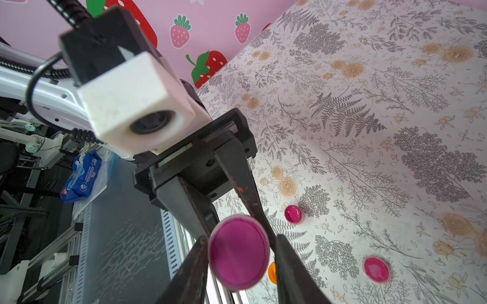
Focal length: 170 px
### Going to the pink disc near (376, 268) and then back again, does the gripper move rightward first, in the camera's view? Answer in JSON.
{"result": "yes"}

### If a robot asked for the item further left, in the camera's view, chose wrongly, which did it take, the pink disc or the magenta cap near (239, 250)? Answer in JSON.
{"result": "the pink disc"}

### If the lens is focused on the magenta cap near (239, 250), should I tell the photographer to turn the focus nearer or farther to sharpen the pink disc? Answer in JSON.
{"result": "farther"}

